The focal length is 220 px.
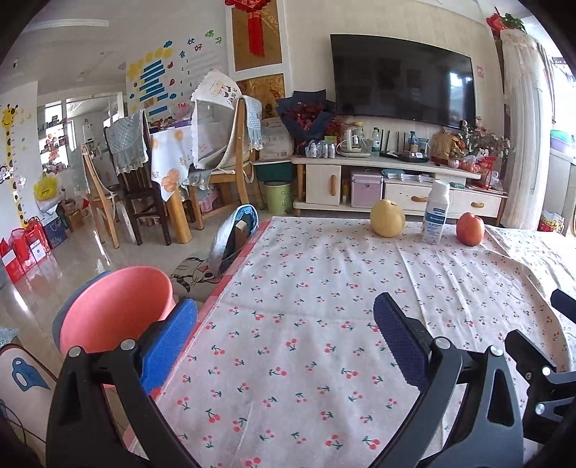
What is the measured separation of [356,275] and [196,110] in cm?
118.0

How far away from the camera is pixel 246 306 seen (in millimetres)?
304

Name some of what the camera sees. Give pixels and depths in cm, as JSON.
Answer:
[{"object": "yellow pear", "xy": [387, 218], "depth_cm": 42.4}, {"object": "cherry-print tablecloth", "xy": [323, 342], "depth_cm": 24.2}, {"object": "red apple", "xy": [471, 229], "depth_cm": 36.6}, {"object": "TV cabinet", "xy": [396, 184], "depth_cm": 133.7}, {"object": "green waste bin", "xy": [277, 197], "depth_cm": 166.5}, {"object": "blue label", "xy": [436, 211], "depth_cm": 37.7}]

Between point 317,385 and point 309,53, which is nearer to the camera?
point 317,385

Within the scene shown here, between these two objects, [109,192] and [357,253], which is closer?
[357,253]

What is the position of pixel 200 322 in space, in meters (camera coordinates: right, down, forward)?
(-0.118, 0.122, 0.277)

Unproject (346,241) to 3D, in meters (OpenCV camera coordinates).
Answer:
(0.130, 0.012, 0.449)

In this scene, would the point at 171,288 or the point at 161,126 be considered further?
the point at 161,126

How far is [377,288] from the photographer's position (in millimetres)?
316

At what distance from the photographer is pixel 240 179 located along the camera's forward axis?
4.578ft

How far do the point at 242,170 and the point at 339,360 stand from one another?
132.4 centimetres

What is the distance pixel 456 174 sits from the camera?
118.2cm

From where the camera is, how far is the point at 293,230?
1.665ft

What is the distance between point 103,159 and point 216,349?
1.840 meters

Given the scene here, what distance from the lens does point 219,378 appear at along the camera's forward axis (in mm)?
201

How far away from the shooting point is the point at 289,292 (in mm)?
326

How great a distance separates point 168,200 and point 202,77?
1282mm

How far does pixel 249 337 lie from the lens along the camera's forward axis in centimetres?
25.5
